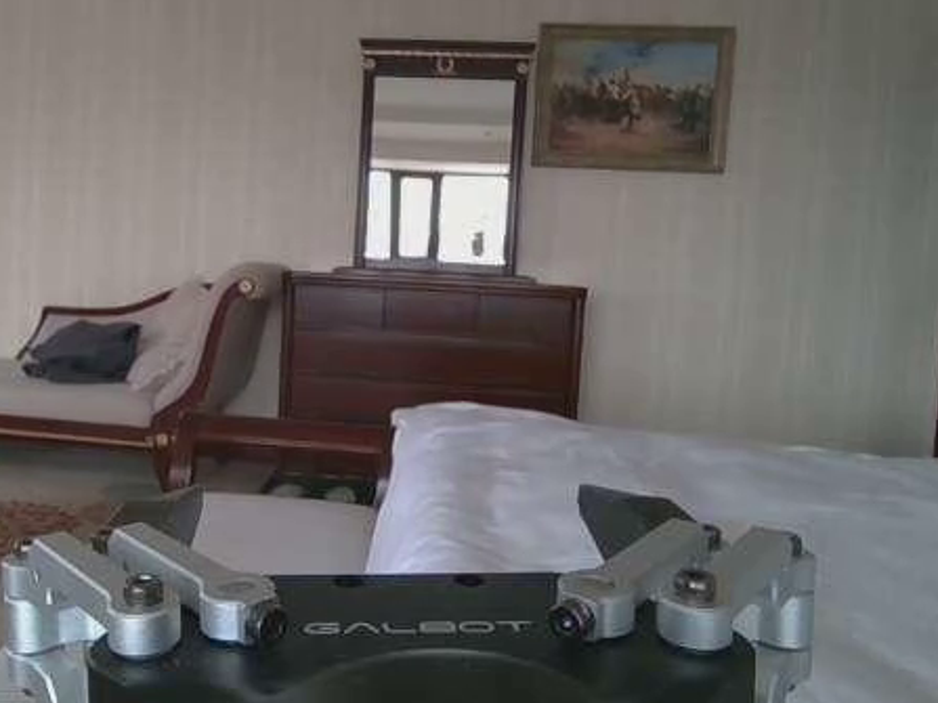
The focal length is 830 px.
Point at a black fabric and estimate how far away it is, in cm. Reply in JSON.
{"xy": [84, 353], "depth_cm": 326.1}
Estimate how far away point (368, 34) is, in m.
3.646
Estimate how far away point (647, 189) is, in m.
3.562
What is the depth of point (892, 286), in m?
3.476
